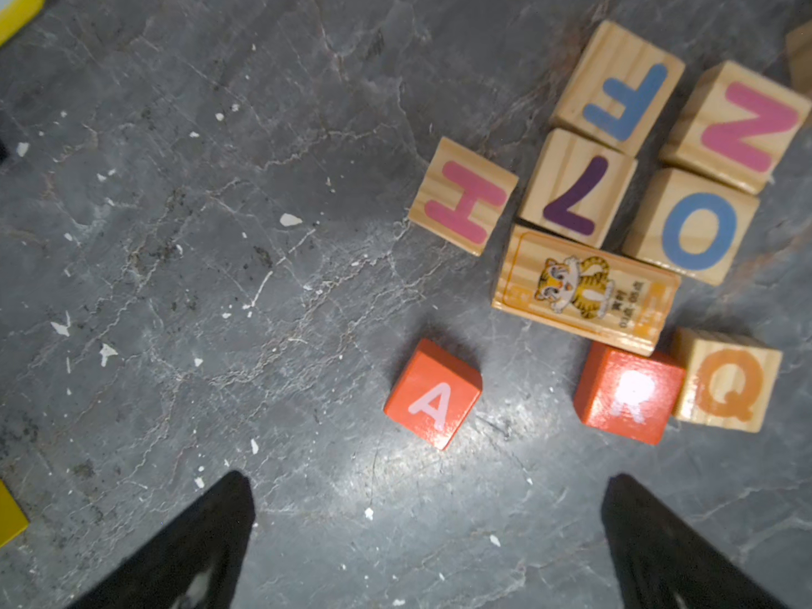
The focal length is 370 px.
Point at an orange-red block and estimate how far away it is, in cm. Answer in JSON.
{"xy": [628, 385], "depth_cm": 13.7}
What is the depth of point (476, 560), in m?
0.174
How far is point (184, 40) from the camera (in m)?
0.146
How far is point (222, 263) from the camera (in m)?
0.162
